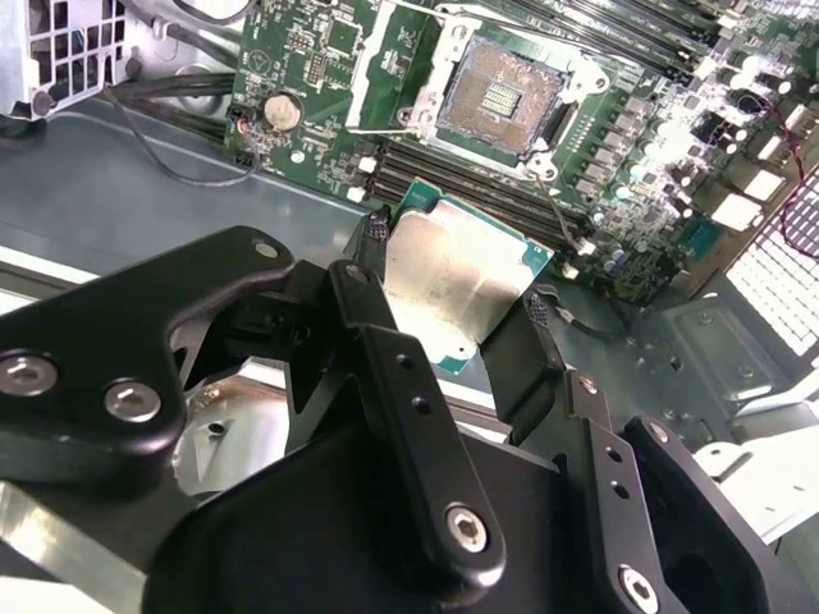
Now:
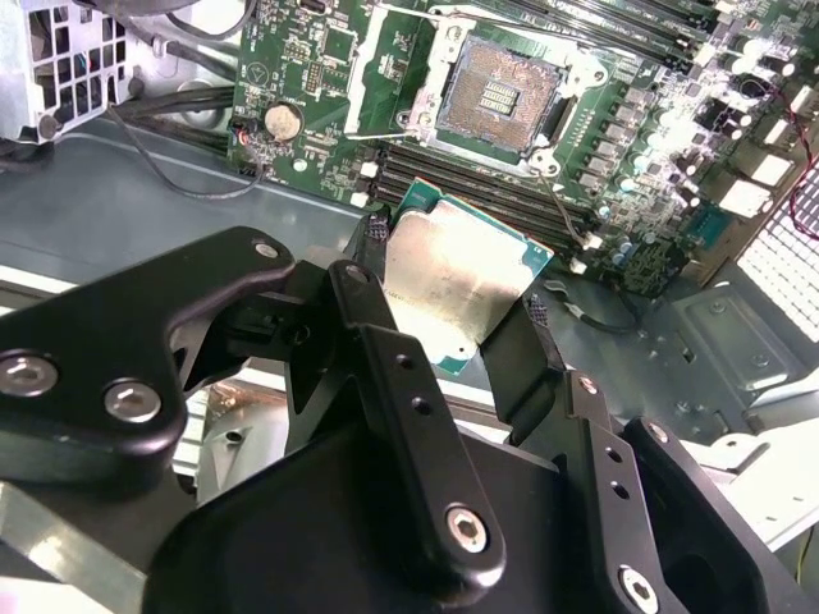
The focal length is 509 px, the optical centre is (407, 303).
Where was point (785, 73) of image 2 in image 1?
[781, 91]
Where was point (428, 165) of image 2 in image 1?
[426, 163]
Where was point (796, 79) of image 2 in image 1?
[791, 98]
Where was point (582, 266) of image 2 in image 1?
[574, 271]
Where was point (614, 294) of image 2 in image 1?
[605, 301]
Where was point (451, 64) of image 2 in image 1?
[454, 63]
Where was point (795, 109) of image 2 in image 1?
[789, 126]
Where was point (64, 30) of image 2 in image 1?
[63, 5]
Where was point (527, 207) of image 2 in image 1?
[523, 210]
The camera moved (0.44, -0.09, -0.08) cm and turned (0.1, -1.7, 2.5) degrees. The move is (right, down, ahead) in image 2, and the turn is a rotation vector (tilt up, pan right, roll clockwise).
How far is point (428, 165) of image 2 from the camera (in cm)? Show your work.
In image 1: (426, 163)
Lens distortion: small
Without the rotation = (426, 163) rotated by (-0.1, 1.7, -2.5) degrees = (435, 163)
Shift in x = 435 - 428 = 7 px, too small to triangulate
Depth ~ 30.5 cm
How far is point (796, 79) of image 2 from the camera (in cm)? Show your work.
In image 1: (791, 98)
Lens distortion: small
Without the rotation = (791, 98) rotated by (-0.1, 1.7, -2.5) degrees = (805, 77)
Shift in x = 805 - 796 = 9 px, too small to triangulate
Depth ~ 26.7 cm
